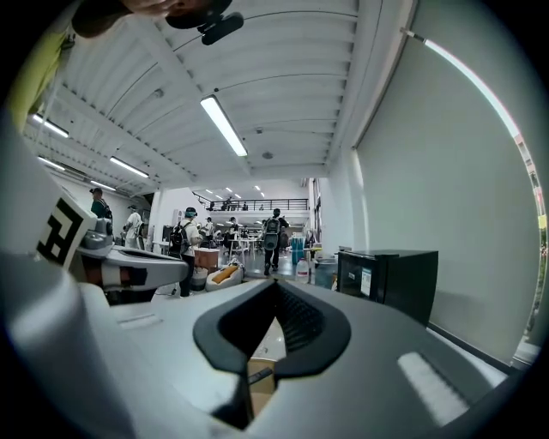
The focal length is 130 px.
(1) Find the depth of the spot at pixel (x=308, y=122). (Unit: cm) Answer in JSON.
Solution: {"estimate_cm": 173.4}
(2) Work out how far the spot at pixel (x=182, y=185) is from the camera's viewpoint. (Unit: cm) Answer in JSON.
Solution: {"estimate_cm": 368.8}
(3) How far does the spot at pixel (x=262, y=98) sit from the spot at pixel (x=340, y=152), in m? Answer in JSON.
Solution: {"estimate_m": 1.506}
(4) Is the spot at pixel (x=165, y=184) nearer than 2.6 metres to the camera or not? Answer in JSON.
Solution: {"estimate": false}
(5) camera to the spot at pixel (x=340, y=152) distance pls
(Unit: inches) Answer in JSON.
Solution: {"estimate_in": 77.3}
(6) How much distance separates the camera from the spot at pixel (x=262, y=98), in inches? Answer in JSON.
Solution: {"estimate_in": 53.0}
